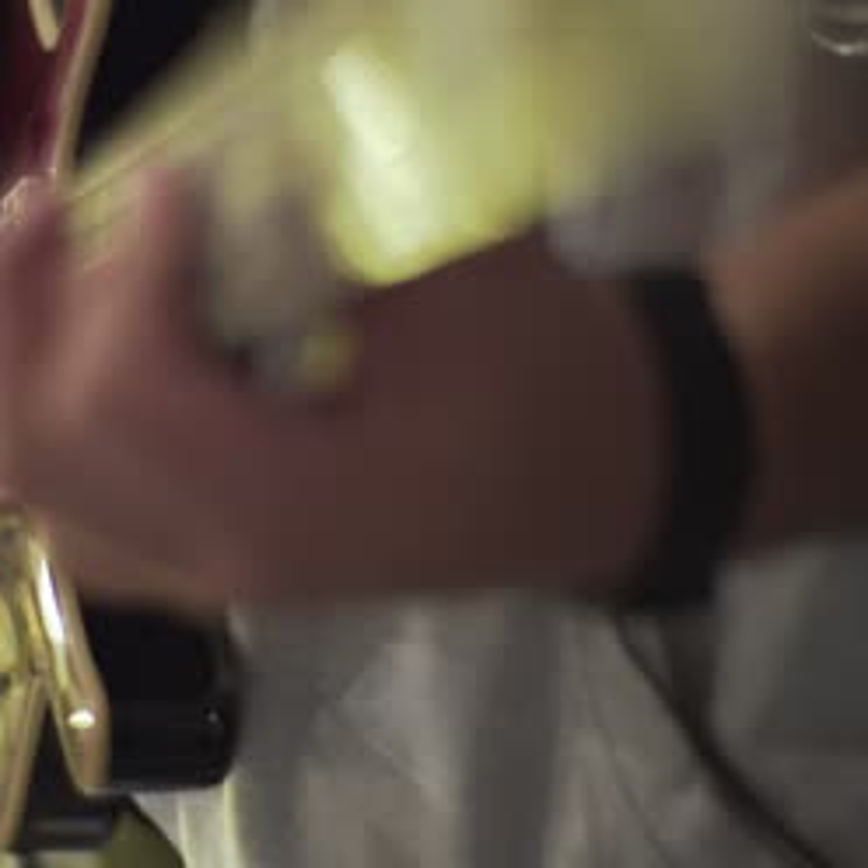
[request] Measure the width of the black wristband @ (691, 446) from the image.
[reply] 1.7 cm
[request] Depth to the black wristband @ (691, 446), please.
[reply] 53.2 cm
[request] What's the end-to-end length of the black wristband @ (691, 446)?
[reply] 6.3 cm
